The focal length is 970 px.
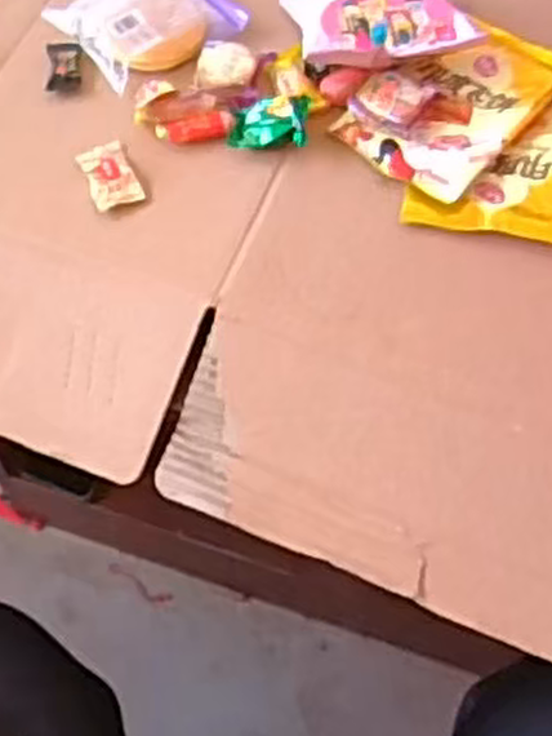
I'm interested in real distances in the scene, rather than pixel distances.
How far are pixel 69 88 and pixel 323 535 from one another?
1.155ft

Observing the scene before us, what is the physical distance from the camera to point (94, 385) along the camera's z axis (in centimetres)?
57.6

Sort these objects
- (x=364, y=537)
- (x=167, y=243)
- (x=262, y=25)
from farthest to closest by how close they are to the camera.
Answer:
(x=262, y=25)
(x=167, y=243)
(x=364, y=537)

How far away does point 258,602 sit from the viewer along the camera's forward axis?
39.68 inches

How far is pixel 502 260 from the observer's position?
0.61m

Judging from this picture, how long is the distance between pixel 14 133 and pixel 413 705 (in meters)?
0.64

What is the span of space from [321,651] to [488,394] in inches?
19.45

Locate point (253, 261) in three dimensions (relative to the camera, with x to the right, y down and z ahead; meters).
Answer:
(-0.014, -0.066, 0.597)

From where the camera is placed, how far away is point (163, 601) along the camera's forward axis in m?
1.00

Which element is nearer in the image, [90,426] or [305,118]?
[90,426]

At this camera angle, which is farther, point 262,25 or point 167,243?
point 262,25

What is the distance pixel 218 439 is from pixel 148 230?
141 mm

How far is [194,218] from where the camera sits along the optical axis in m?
0.61

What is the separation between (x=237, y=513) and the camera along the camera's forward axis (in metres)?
0.55

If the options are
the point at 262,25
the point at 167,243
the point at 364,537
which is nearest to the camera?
the point at 364,537

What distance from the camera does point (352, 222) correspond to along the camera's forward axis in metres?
0.62

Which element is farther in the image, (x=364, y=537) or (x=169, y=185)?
(x=169, y=185)

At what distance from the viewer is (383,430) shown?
56.7cm

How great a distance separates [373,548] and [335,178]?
23.4cm

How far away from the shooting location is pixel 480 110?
644 millimetres

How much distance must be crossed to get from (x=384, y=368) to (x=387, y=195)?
0.12 m

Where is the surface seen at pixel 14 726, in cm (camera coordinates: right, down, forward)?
(-13.5, 18.1, 51.6)

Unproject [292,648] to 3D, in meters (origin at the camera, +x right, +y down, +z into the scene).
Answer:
(0.013, 0.266, 0.986)
